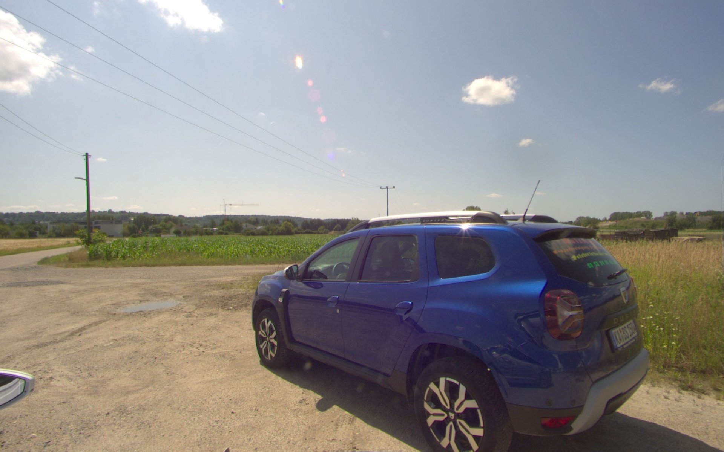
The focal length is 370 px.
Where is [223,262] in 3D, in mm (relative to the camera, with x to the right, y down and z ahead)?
(-6459, 1311, 17202)

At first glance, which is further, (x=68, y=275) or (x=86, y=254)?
(x=86, y=254)

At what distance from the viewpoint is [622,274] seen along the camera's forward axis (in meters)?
2.38

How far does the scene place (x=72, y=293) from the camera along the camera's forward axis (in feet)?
31.5

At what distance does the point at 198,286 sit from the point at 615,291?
10597mm

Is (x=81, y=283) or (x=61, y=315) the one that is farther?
(x=81, y=283)

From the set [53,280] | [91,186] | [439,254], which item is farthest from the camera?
[91,186]

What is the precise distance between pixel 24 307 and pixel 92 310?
171 centimetres

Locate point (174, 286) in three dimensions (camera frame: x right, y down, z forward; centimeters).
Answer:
(-549, 150, 1078)

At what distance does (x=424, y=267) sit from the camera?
277 centimetres

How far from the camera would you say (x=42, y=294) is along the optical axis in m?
9.40

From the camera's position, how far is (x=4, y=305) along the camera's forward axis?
313 inches

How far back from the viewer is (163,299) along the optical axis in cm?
889

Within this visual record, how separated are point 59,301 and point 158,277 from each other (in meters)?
4.55

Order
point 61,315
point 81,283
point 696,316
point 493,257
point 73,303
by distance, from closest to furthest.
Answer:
point 493,257, point 696,316, point 61,315, point 73,303, point 81,283

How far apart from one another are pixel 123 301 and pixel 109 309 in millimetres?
918

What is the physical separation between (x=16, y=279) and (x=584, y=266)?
53.4 ft

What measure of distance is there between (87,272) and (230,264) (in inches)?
210

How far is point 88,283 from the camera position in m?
11.4

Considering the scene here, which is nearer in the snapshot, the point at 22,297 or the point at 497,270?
the point at 497,270

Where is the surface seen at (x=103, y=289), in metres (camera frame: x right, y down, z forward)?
(-7.06, 1.49, 10.11)

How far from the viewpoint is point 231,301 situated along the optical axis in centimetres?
848

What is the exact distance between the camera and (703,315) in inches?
167
